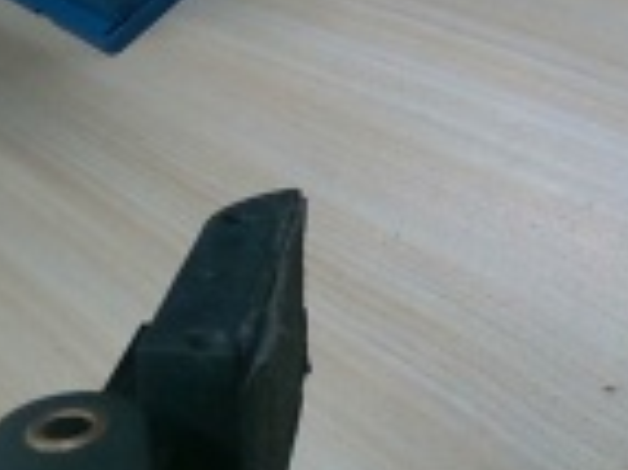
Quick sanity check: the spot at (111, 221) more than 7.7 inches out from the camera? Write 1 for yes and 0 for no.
1
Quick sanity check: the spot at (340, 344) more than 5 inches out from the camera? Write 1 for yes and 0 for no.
1
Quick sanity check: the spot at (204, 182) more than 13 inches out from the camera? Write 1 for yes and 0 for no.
0
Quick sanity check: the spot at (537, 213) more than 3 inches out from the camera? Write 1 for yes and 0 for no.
1
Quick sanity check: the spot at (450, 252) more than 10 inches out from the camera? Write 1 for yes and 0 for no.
0
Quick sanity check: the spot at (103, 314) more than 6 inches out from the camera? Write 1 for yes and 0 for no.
1
